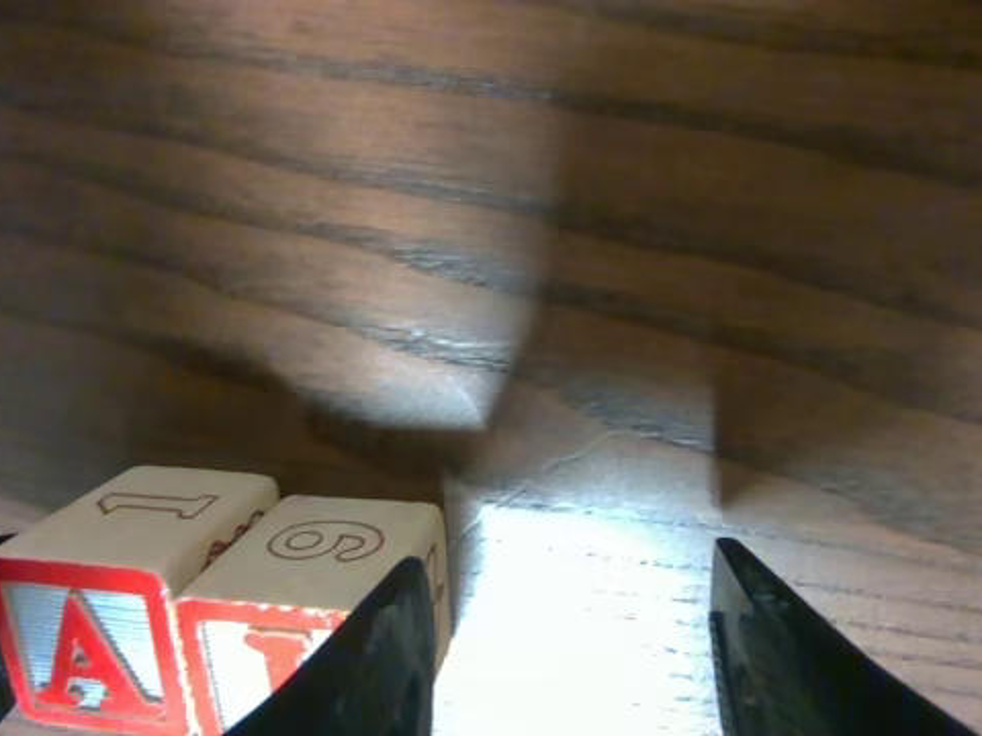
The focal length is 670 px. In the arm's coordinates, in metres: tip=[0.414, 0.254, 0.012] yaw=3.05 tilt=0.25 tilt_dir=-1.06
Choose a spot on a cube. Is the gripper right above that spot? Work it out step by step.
Cube: at (82, 579)
Spot straight below the gripper: (567, 546)
Offset right in the image ≈ -0.064 m
Offset up in the image ≈ 0.005 m, after correcting for the viewing angle (in raw pixels, the point is below the landing spot)
Image right, in the arm's axes = (cos(yaw), sin(yaw)) = (cos(3.05), sin(3.05)) = (-0.996, 0.091)
Image up, in the arm's axes = (-sin(yaw), cos(yaw)) = (-0.091, -0.996)
Move = offset right × image right + offset up × image up = -0.064 × (-0.996, 0.091) + 0.005 × (-0.091, -0.996) = (0.063, -0.011) m
Target = tip + move = (0.414, 0.254) + (0.063, -0.011) = (0.477, 0.243) m
Distance to move = √(0.063² + (-0.011)²) = 0.064 m
Lined up (within 0.02 m)? 0.064 ≥ 0.02, so no
